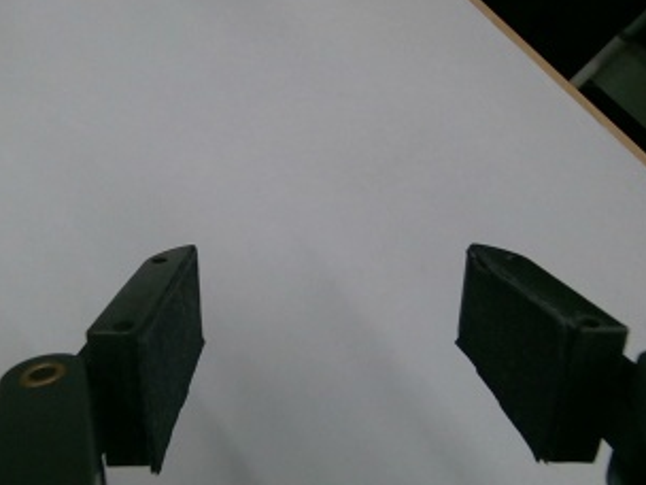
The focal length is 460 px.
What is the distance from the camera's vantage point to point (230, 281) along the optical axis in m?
0.180

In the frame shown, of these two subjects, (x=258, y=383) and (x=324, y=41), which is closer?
(x=258, y=383)

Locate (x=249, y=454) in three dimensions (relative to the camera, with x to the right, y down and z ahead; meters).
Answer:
(-0.024, 0.070, 0.152)

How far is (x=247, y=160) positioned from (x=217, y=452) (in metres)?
0.126

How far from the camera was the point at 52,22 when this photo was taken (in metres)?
0.211

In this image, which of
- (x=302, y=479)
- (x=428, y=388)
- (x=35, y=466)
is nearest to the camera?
(x=35, y=466)

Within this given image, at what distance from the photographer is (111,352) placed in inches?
2.56

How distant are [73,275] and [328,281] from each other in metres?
0.100

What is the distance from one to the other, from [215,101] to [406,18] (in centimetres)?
19.5

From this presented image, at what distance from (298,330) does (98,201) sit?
93 millimetres

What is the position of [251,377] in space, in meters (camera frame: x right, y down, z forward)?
(-0.026, 0.049, 0.165)

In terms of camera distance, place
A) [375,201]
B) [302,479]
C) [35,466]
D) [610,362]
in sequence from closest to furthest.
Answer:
[35,466], [610,362], [302,479], [375,201]

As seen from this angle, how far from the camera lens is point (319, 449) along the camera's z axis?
0.162 metres

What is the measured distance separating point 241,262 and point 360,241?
0.060m

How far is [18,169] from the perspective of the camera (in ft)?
0.549

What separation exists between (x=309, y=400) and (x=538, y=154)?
0.245m

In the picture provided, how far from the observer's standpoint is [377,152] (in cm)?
25.5

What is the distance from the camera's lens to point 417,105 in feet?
0.964

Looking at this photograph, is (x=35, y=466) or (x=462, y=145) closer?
(x=35, y=466)

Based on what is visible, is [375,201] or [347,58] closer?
[375,201]

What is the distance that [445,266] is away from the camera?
9.12 inches

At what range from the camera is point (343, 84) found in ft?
0.903

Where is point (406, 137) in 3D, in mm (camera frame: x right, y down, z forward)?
(48, -61, 273)
